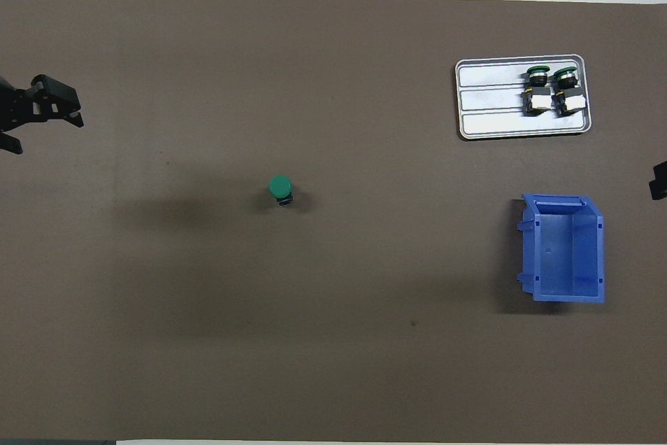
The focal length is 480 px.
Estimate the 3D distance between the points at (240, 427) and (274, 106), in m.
0.566
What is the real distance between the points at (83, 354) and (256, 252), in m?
0.339
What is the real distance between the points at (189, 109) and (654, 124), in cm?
85.0
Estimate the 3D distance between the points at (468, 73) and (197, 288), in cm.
62.4
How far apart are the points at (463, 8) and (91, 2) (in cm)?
68.8
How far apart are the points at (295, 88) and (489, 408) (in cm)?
65.9
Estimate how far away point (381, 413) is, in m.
0.821
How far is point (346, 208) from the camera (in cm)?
85.1
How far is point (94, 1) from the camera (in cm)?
88.3
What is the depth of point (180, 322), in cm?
83.9
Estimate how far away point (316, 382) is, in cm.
82.9
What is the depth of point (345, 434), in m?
0.818
